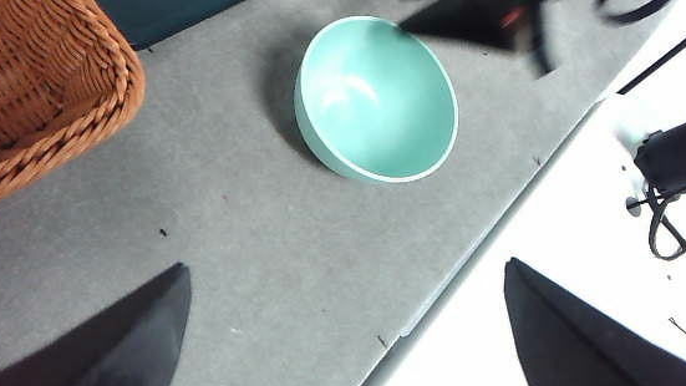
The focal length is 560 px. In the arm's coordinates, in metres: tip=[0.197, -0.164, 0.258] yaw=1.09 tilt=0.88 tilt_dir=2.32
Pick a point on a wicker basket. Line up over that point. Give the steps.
Wicker basket: at (47, 76)
Going straight down, the gripper lands at: (193, 366)
Offset right in the image ≈ -0.106 m
Offset up in the image ≈ 0.151 m
Image right, in the arm's axes = (cos(yaw), sin(yaw)) = (cos(1.09), sin(1.09)) = (0.462, 0.887)
Image up, in the arm's axes = (-sin(yaw), cos(yaw)) = (-0.887, 0.462)
Move = offset right * image right + offset up * image up = -0.106 * (0.462, 0.887) + 0.151 * (-0.887, 0.462) = (-0.183, -0.024) m
New position = tip + move = (0.197, -0.164) + (-0.183, -0.024) = (0.014, -0.188) m
Distance to move = sqrt((-0.183)^2 + (-0.024)^2) = 0.185 m
Lined up to begin with (within 0.02 m)? 0.185 >= 0.02, so no
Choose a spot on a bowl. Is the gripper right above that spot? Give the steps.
Bowl: at (377, 111)
Going straight down, the gripper lands at: (193, 366)
Offset right in the image ≈ 0.114 m
Offset up in the image ≈ 0.185 m
Image right, in the arm's axes = (cos(yaw), sin(yaw)) = (cos(1.09), sin(1.09)) = (0.462, 0.887)
Image up, in the arm's axes = (-sin(yaw), cos(yaw)) = (-0.887, 0.462)
Move = offset right * image right + offset up * image up = 0.114 * (0.462, 0.887) + 0.185 * (-0.887, 0.462) = (-0.111, 0.187) m
New position = tip + move = (0.197, -0.164) + (-0.111, 0.187) = (0.086, 0.023) m
Distance to move = sqrt((-0.111)^2 + 0.187^2) = 0.217 m
Lined up (within 0.02 m)? 0.217 >= 0.02, so no
